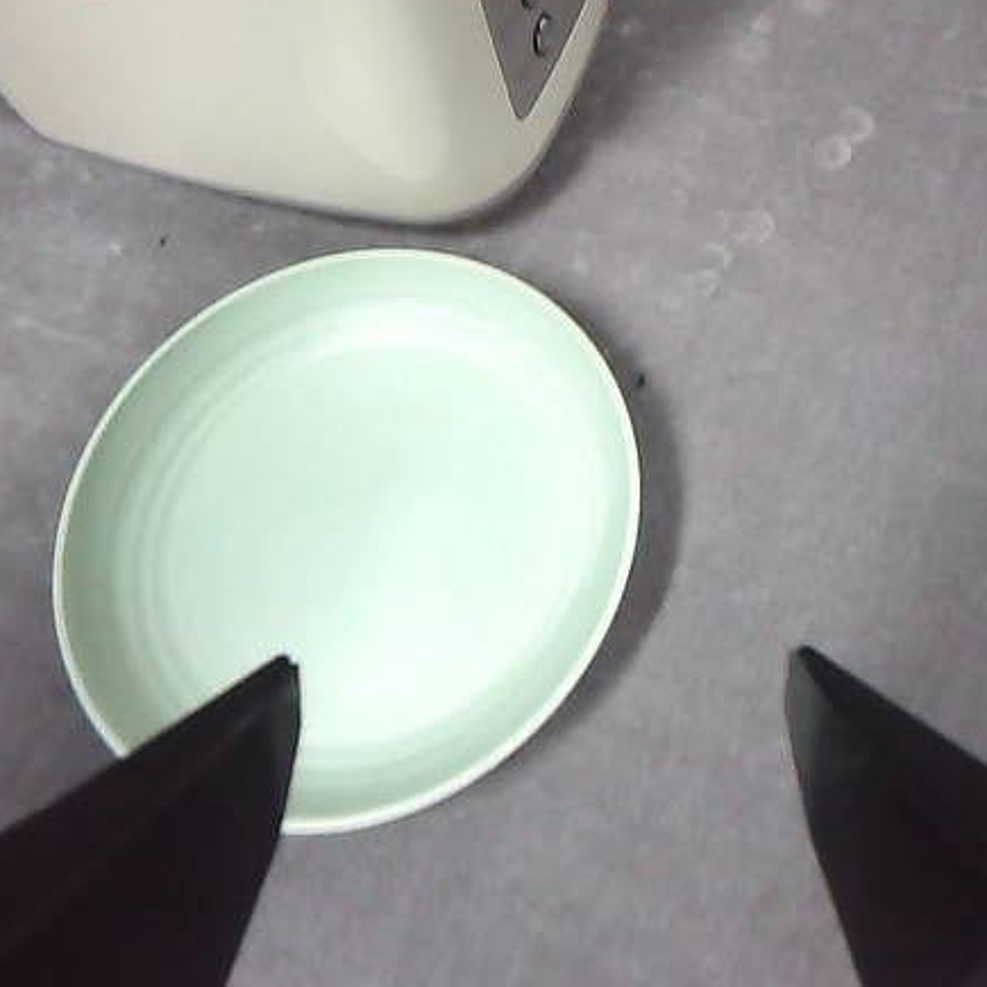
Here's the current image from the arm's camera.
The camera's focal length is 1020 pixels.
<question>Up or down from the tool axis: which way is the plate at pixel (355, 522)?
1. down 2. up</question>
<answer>1.</answer>
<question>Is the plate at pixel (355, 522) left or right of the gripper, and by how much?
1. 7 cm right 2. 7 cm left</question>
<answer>2.</answer>
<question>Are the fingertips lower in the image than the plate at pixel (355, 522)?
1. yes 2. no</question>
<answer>1.</answer>
